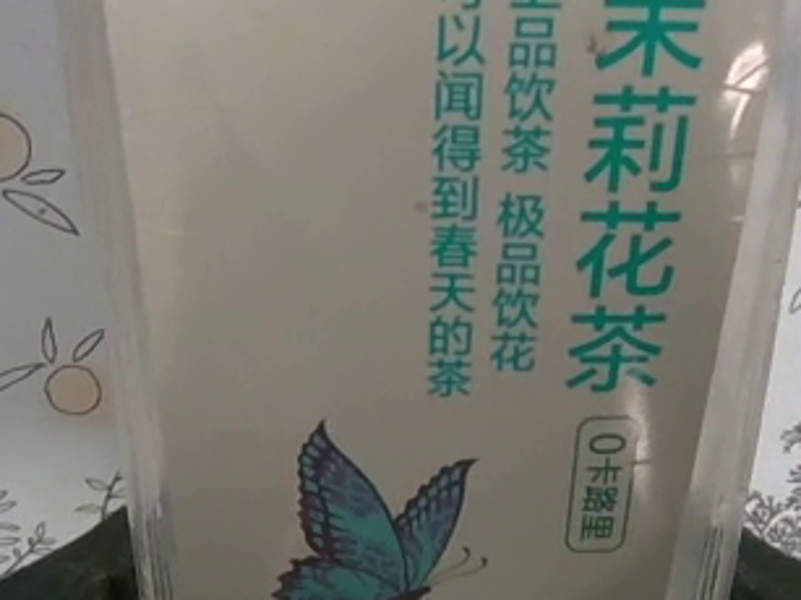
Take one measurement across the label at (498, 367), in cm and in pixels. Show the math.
Physical span ≈ 4.2 cm
Edge pixels: (157, 405), (717, 343)
Span in pixels = √((717 - 157)² + (405 - 343)²) = 563 px
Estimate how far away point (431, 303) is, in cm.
7.2
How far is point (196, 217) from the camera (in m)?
0.071
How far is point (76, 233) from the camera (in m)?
0.134
